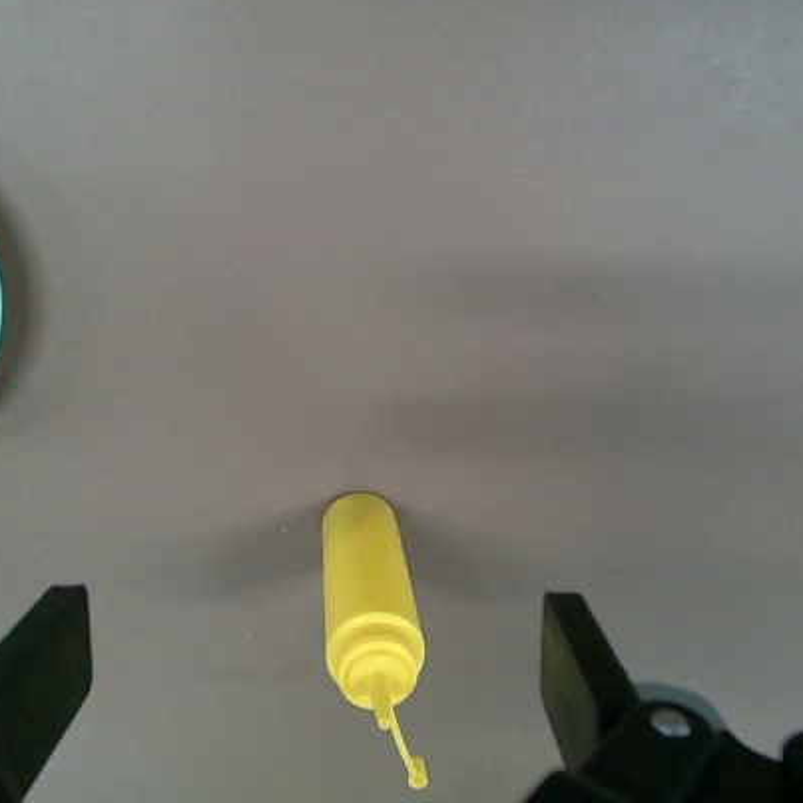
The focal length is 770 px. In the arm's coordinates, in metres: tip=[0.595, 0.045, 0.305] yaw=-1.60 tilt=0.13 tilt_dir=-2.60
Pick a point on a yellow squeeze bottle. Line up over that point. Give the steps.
Yellow squeeze bottle: pixel (375, 648)
Going straight down, the gripper lands at: (312, 313)
Error right in the picture ≈ 0.024 m
Error up in the picture ≈ -0.128 m
Picture right, in the arm's axes = (cos(yaw), sin(yaw)) = (cos(-1.60), sin(-1.60)) = (-0.029, -1.000)
Picture up, in the arm's axes = (-sin(yaw), cos(yaw)) = (1.000, -0.029)
Move = error right · picture right + error up · picture up = 0.024 · (-0.029, -1.000) + (-0.128) · (1.000, -0.029) = (-0.129, -0.020) m
Goal = tip + move = (0.595, 0.045) + (-0.129, -0.020) = (0.466, 0.025) m
Distance to move = √((-0.129)² + (-0.020)²) = 0.131 m
Lined up before moving (within 0.02 m)? 0.131 ≥ 0.02, so no
